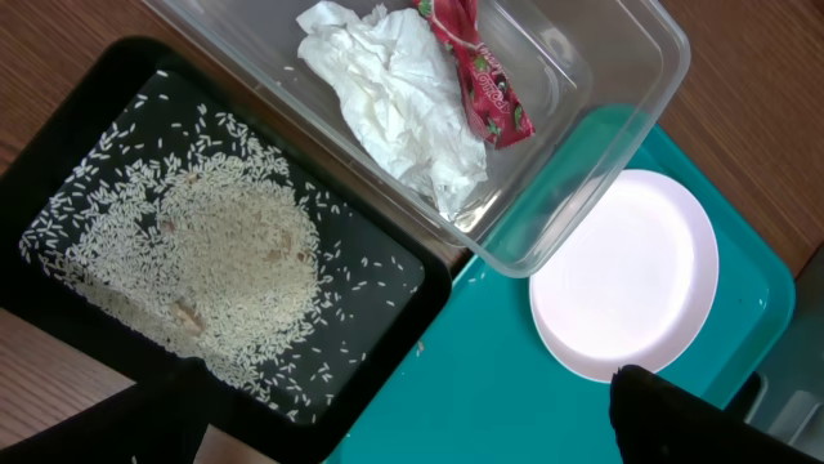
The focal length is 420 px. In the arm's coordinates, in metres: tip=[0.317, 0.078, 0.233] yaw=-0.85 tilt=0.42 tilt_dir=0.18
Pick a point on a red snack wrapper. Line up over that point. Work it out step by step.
Red snack wrapper: at (502, 126)
Going straight down, the gripper lands at: (344, 246)
Gap right in the image: about 0.104 m
Gap up in the image: about 0.088 m
Image right, in the arm's axes = (cos(yaw), sin(yaw)) = (cos(-0.85), sin(-0.85)) = (0.660, -0.751)
Image up, in the arm's axes = (-sin(yaw), cos(yaw)) = (0.751, 0.660)
Move = gap right * image right + gap up * image up = 0.104 * (0.660, -0.751) + 0.088 * (0.751, 0.660) = (0.135, -0.020) m
Goal = tip + move = (0.317, 0.078) + (0.135, -0.020) = (0.452, 0.058) m
Distance to move = sqrt(0.135^2 + (-0.020)^2) = 0.136 m
Lined up already (within 0.02 m)? 0.136 >= 0.02, so no
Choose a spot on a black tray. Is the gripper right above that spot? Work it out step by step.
Black tray: at (301, 442)
Going straight down, the gripper lands at: (344, 246)
Gap right in the image: about -0.035 m
Gap up in the image: about -0.155 m
Image right, in the arm's axes = (cos(yaw), sin(yaw)) = (cos(-0.85), sin(-0.85)) = (0.660, -0.751)
Image up, in the arm's axes = (-sin(yaw), cos(yaw)) = (0.751, 0.660)
Move = gap right * image right + gap up * image up = -0.035 * (0.660, -0.751) + (-0.155) * (0.751, 0.660) = (-0.140, -0.076) m
Goal = tip + move = (0.317, 0.078) + (-0.140, -0.076) = (0.177, 0.002) m
Distance to move = sqrt((-0.140)^2 + (-0.076)^2) = 0.159 m
Lined up (within 0.02 m)? 0.159 >= 0.02, so no
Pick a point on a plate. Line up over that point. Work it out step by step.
Plate: at (622, 290)
Going straight down, the gripper lands at: (344, 246)
Gap right in the image: about 0.249 m
Gap up in the image: about -0.044 m
Image right, in the arm's axes = (cos(yaw), sin(yaw)) = (cos(-0.85), sin(-0.85)) = (0.660, -0.751)
Image up, in the arm's axes = (-sin(yaw), cos(yaw)) = (0.751, 0.660)
Move = gap right * image right + gap up * image up = 0.249 * (0.660, -0.751) + (-0.044) * (0.751, 0.660) = (0.131, -0.216) m
Goal = tip + move = (0.317, 0.078) + (0.131, -0.216) = (0.448, -0.138) m
Distance to move = sqrt(0.131^2 + (-0.216)^2) = 0.253 m
Lined up already (within 0.02 m)? 0.253 >= 0.02, so no
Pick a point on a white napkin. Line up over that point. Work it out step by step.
White napkin: at (379, 57)
Going straight down, the gripper lands at: (344, 246)
Gap right in the image: about 0.022 m
Gap up in the image: about 0.135 m
Image right, in the arm's axes = (cos(yaw), sin(yaw)) = (cos(-0.85), sin(-0.85)) = (0.660, -0.751)
Image up, in the arm's axes = (-sin(yaw), cos(yaw)) = (0.751, 0.660)
Move = gap right * image right + gap up * image up = 0.022 * (0.660, -0.751) + 0.135 * (0.751, 0.660) = (0.116, 0.073) m
Goal = tip + move = (0.317, 0.078) + (0.116, 0.073) = (0.433, 0.151) m
Distance to move = sqrt(0.116^2 + 0.073^2) = 0.137 m
Lined up already (within 0.02 m)? 0.137 >= 0.02, so no
